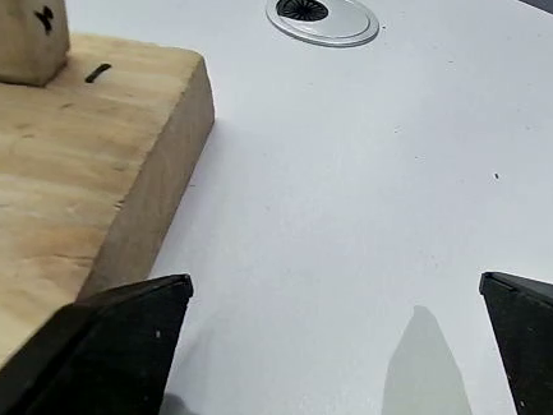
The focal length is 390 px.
The distance from the camera to the point at 258,231 comes out to 129 millimetres.
Of the point at 531,120 and the point at 180,102, the more remote from the camera is the point at 531,120.
Of the point at 101,319 and the point at 346,5, the shallower in depth is the point at 101,319.
The range from the camera to the point at 422,328 is 105 millimetres.
The distance separating the point at 258,231 and the point at 180,102 is roughly 47 millimetres.
The point at 309,176 has a depth from the camera of 146 millimetres.
